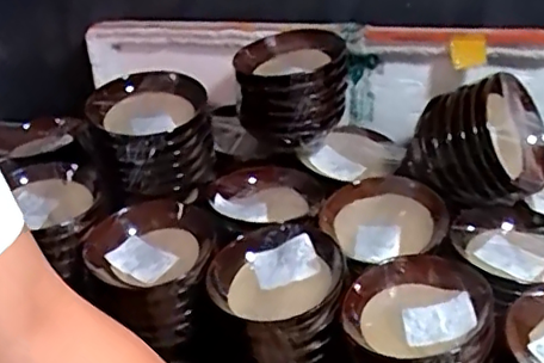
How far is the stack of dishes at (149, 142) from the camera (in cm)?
81.8
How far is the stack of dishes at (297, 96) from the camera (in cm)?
87.8
